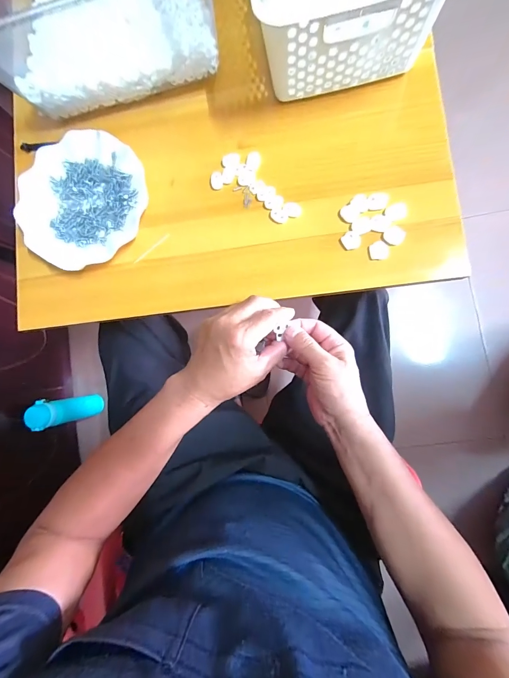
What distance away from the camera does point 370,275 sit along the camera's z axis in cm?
37.6

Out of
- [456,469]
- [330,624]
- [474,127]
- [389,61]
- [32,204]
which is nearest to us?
[330,624]

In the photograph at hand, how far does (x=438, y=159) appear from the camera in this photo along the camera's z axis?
0.364 m

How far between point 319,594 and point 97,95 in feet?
2.052

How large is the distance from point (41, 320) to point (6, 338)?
1.529 feet

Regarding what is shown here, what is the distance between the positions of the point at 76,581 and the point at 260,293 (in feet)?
1.182

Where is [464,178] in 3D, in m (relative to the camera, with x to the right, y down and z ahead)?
(0.661, -0.506, 0.951)

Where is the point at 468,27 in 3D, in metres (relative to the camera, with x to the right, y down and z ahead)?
(0.625, -0.907, 0.882)

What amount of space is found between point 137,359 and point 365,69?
49.8 cm

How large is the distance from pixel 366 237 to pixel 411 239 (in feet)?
0.168

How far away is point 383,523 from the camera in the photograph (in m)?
0.309

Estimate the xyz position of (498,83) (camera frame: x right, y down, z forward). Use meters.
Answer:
(0.724, -0.759, 0.900)

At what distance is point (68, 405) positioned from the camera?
76.8cm

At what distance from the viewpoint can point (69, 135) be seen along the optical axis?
1.356ft

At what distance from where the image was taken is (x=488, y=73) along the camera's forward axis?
0.901 m

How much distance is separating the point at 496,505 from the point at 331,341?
74.8 cm

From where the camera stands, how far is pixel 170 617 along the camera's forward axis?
8.99 inches

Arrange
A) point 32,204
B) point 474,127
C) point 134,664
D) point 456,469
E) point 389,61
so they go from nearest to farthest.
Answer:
1. point 134,664
2. point 389,61
3. point 32,204
4. point 456,469
5. point 474,127

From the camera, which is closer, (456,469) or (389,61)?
(389,61)

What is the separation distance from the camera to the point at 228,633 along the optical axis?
219mm

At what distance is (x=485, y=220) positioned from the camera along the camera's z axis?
916 millimetres

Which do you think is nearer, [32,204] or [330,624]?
[330,624]

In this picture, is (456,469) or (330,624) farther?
(456,469)
